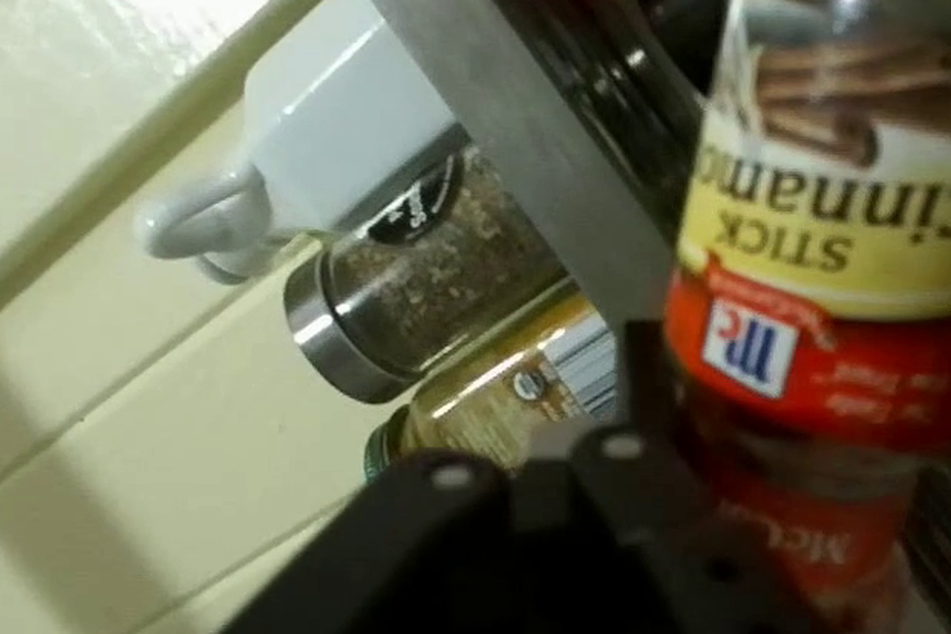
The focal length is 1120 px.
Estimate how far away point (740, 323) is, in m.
0.135
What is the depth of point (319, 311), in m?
0.287
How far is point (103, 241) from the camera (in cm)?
40.9
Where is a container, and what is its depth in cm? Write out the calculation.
Position in the image: (429, 276)
Endpoints: (371, 222), (460, 348)
Span in pixels = √((460 - 371)² + (348 - 222)²) = 154 px
True span ≈ 3.9 cm
Distance = focal length · true span / span in pixels = 1120 · 3.9 / 154 = 28.4 cm
